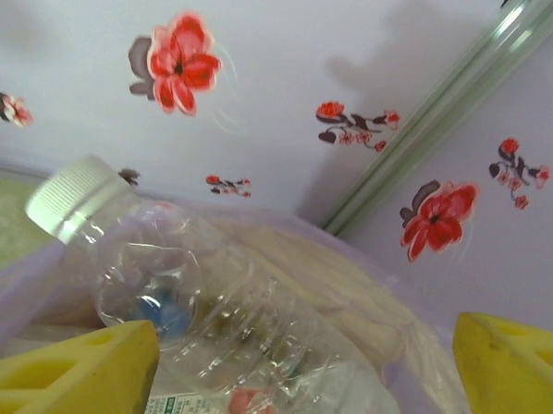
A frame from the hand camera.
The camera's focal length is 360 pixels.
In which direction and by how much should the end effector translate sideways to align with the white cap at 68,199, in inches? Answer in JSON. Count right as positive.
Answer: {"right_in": -3.3}
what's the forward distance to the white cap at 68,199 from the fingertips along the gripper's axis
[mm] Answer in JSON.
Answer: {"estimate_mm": 47}
